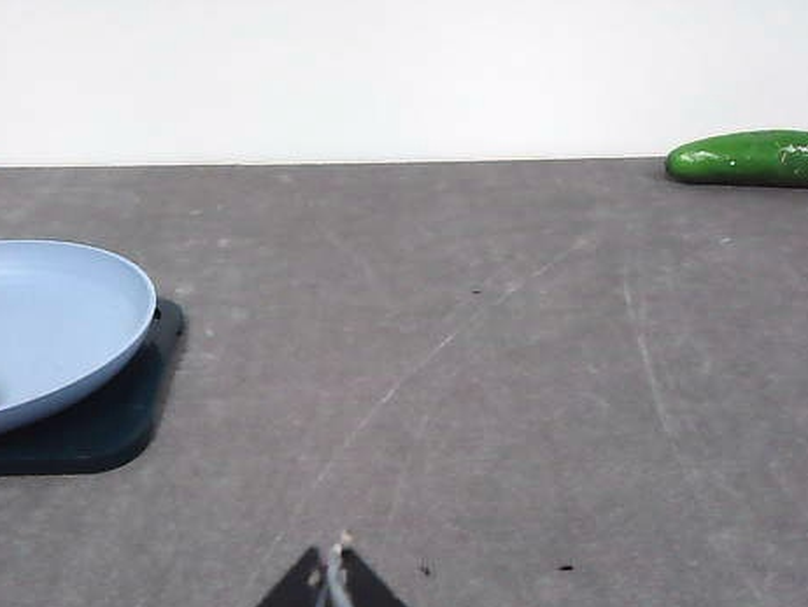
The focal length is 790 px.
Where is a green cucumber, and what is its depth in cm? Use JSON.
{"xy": [761, 158], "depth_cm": 62.8}
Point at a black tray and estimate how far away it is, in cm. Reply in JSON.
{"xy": [102, 430], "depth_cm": 36.3}
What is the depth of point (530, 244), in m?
0.557
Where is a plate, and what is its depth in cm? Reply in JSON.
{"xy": [37, 320], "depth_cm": 44.7}
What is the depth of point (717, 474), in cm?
33.9
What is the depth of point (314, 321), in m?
0.465
